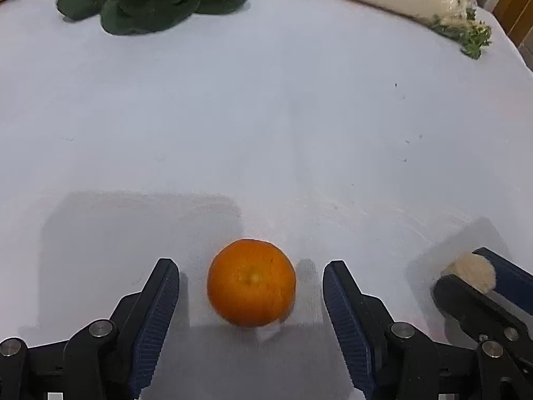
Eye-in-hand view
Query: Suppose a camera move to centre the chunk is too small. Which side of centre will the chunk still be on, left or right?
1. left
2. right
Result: 2. right
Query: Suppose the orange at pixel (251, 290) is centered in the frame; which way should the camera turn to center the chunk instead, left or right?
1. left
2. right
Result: 2. right
